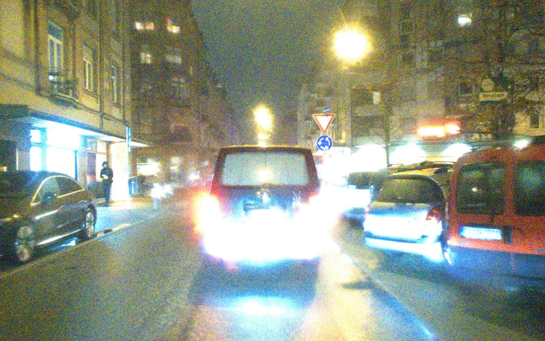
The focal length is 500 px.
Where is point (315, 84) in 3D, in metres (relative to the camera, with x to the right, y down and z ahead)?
(1.56, -3.00, 18.25)

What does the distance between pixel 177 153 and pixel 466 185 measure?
48983 mm

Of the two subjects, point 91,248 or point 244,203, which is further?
point 91,248

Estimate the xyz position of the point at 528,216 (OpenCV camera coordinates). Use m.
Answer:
(2.67, 0.45, 5.20)

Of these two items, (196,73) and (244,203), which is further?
(196,73)

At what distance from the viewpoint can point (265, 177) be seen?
7534 mm

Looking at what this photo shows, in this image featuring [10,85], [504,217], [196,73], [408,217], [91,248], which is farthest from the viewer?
[196,73]

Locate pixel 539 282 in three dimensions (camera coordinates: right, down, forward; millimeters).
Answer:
(2698, 1074, 5030)

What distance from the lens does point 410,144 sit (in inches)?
1657

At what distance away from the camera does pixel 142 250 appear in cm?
1016

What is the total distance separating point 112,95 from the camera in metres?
26.5

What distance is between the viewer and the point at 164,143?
170 ft

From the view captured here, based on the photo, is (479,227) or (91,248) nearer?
(479,227)

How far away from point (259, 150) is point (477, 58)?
13.4 m

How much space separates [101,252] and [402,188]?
19.5 feet

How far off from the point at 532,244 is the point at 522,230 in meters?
0.17

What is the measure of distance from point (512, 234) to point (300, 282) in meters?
3.04

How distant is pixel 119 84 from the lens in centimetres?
2851

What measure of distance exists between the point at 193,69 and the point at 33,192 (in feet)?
171

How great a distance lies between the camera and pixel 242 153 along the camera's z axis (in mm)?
7563

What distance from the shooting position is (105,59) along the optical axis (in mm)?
25234

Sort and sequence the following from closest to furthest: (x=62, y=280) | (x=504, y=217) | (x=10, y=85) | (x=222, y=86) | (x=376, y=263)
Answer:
1. (x=504, y=217)
2. (x=62, y=280)
3. (x=376, y=263)
4. (x=10, y=85)
5. (x=222, y=86)

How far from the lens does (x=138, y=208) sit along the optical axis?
20913mm
